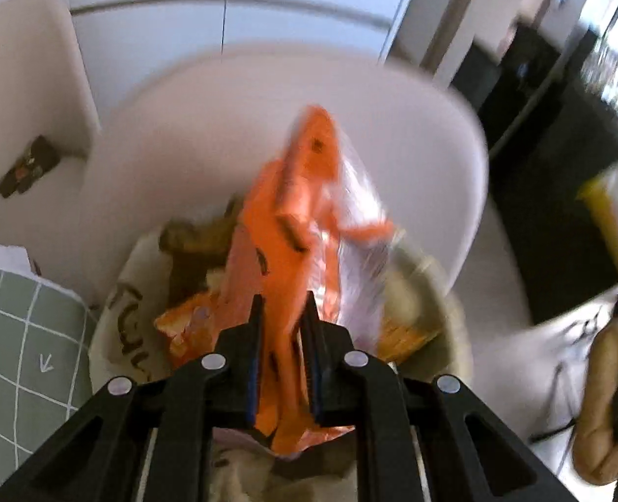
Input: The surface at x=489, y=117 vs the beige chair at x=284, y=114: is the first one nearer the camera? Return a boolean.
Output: false
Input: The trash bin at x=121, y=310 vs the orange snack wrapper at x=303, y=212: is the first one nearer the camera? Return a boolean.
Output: false
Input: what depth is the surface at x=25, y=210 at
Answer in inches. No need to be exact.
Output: 19 in
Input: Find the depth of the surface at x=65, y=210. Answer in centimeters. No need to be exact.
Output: 52 cm
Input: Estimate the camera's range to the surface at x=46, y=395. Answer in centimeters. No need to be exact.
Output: 13 cm
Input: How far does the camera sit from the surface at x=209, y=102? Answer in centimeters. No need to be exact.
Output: 16 cm
